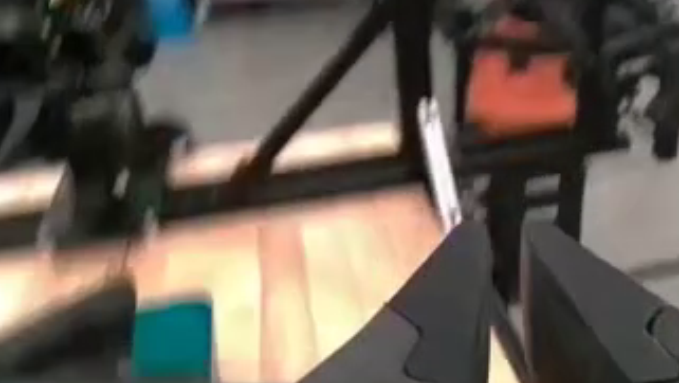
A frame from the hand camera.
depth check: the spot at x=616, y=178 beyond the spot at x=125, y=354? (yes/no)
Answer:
yes
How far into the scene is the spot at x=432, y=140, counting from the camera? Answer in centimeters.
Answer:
81.9
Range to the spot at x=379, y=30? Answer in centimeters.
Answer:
78.0
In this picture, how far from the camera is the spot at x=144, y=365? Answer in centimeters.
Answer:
60.5
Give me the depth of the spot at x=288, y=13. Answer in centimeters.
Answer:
505.8
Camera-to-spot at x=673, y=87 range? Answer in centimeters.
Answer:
72.8
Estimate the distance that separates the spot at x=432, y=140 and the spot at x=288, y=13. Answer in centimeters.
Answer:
444.4
